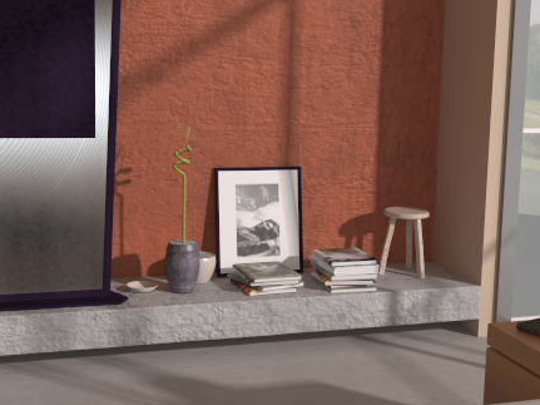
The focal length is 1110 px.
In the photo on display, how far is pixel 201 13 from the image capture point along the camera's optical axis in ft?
18.2

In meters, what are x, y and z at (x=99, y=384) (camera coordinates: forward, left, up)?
(4.92, 0.73, -0.78)

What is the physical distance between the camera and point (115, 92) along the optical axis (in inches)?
201

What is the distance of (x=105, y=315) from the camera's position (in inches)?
200

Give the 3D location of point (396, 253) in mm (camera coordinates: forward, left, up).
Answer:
(6114, -700, -284)

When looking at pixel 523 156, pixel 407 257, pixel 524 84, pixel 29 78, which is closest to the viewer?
pixel 29 78

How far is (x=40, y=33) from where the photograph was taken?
16.2ft

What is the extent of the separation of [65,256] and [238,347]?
37.8 inches

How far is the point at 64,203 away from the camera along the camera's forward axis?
5.06m

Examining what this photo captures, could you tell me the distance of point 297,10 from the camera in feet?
18.7

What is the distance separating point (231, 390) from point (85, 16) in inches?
69.2

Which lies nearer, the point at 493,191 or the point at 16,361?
the point at 16,361

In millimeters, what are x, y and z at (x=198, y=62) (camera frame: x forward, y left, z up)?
(5597, 352, 701)

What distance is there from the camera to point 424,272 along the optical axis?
5.79 metres

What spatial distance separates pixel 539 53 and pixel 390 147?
55.0ft

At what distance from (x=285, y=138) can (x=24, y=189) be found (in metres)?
1.43

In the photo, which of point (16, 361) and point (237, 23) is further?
point (237, 23)

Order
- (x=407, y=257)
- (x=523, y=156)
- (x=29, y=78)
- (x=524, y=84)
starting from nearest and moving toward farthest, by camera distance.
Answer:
(x=29, y=78) < (x=524, y=84) < (x=407, y=257) < (x=523, y=156)

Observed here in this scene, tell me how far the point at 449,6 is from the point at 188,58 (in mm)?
1440

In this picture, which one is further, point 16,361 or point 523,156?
point 523,156

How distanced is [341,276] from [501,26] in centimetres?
147

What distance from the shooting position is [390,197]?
6042 millimetres

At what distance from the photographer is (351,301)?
5.44 metres
